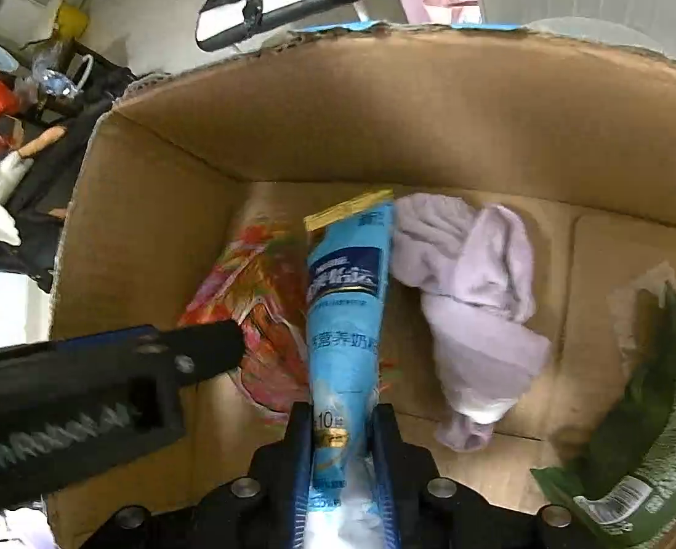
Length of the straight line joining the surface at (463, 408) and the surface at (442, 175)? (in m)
0.103 m.
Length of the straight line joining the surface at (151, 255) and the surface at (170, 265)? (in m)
0.015 m.
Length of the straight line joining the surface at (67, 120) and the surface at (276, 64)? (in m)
1.691 m.
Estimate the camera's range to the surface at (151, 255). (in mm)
185 mm.
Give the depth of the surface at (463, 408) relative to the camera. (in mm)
131 mm.
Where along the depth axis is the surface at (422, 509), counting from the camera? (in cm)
6.7 cm.
